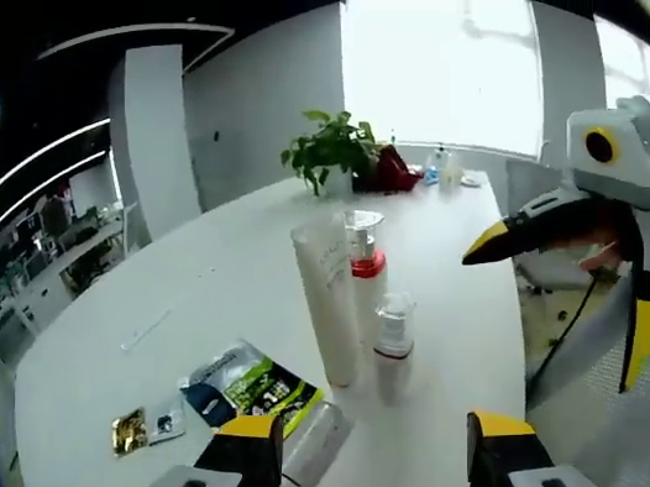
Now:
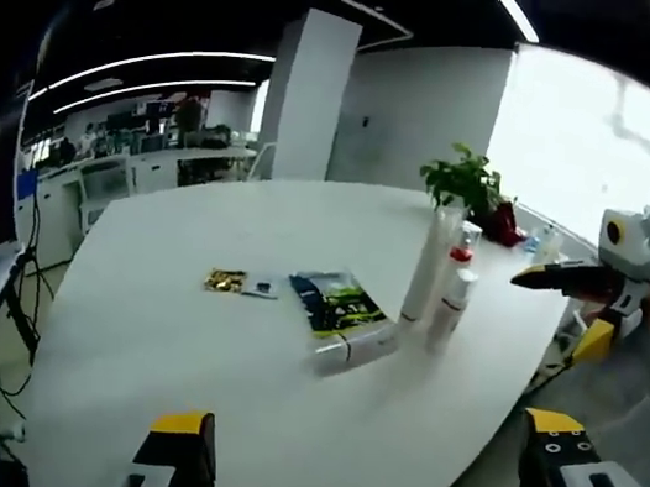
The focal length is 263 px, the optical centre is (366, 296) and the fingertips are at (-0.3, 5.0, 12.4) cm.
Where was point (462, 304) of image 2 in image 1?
[405, 348]
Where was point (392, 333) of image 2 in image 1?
[332, 420]
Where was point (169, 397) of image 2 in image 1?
out of view
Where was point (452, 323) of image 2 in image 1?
[404, 365]
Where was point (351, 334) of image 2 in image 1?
[285, 449]
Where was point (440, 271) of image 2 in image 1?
[348, 304]
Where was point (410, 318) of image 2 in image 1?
[344, 384]
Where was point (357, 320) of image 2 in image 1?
[283, 413]
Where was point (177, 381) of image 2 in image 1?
out of view
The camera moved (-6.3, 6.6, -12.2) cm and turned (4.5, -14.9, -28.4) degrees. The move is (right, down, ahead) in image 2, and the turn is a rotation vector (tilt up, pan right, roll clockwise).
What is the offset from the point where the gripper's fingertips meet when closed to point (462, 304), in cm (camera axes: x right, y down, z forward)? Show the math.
In image 1: (405, 348)
Lens distortion: small
With the camera's turn undone = (405, 348) rotated by (-4.5, 14.9, 28.4) degrees = (440, 404)
Parallax in y = 404 - 304 = 100 px
Pixels from centre = 404 - 296 = 108 px
Depth = (focal length * move down - pixels from centre * move ahead) / parallax = (263 * 6.6 - 108 * (-12.2)) / 100 = (1735.8 - (-1317.6)) / 100 = 3053.4 / 100 = 30.5 cm
Right of the camera ≈ 11.8 cm
Down from the camera ≈ 1.0 cm
Offset = (right, down, depth) - fingertips = (11.8, 1.0, 30.5) - (-0.3, 5.0, 12.4) = (12.1, -4.0, 18.1) cm
Between the fingers? no
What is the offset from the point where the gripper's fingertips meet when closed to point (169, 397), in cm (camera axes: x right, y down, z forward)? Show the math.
In image 1: out of view, so can't triangulate
Depth by eye ≈ 19.8 cm
Right of the camera ≈ -20.1 cm
Down from the camera ≈ 10.3 cm
Offset = (right, down, depth) - fingertips = (-20.1, 10.3, 19.8) - (-0.3, 5.0, 12.4) = (-19.8, 5.3, 7.4) cm
Between the fingers? no
